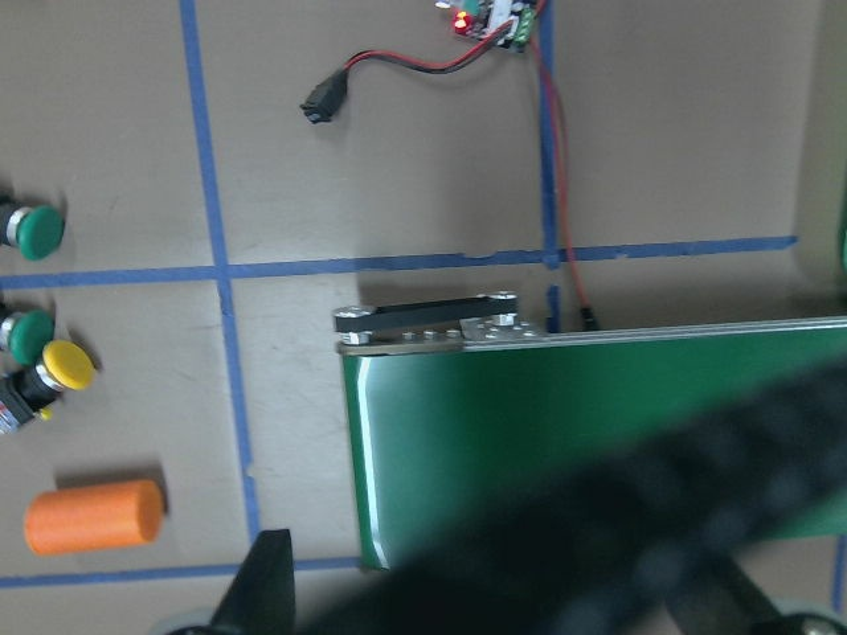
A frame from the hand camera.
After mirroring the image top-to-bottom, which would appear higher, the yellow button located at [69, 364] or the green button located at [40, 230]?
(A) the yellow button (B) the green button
A
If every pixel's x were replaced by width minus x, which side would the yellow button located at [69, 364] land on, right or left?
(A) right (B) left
A
